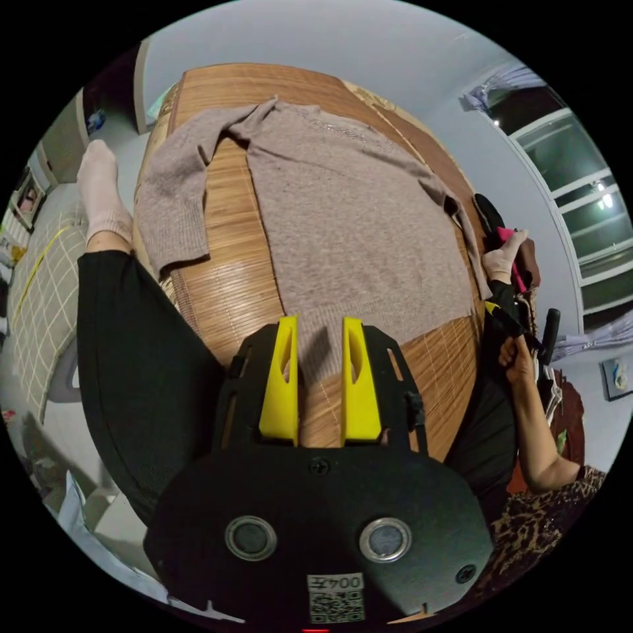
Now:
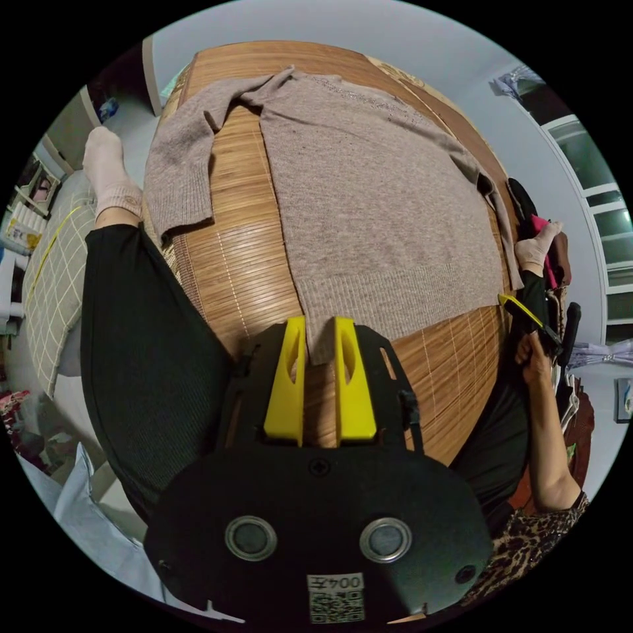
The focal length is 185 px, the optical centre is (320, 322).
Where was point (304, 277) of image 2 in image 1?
[294, 308]
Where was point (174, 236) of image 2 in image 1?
[172, 270]
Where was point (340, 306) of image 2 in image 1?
[326, 331]
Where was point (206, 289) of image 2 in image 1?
[205, 321]
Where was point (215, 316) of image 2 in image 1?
[215, 347]
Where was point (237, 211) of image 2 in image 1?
[230, 247]
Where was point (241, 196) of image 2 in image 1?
[233, 233]
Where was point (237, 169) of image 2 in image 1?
[228, 205]
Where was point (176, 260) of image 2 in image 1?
[174, 292]
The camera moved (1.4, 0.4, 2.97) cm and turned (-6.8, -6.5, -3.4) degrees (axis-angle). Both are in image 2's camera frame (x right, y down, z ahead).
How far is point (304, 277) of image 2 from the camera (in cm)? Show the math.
Match in image 1: (294, 308)
Lens distortion: small
With the camera's turn undone = (294, 308) rotated by (6.8, 6.5, 3.4) degrees = (316, 285)
Disparity in x = 316 − 304 = 12 px
Pixels from centre = 316 − 320 = -4 px
Depth = (focal length × move right − pixels from centre × move ahead) ÷ disparity = (185 × 1.4 − (-4) × 2.97) ÷ 12 = (259 − (-11.88)) ÷ 12 = 270.88 ÷ 12 = 22.6 cm
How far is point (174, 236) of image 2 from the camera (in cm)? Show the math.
Match in image 1: (172, 270)
Lens distortion: too large to triangulate
Depth by eye ≈ 17.8 cm
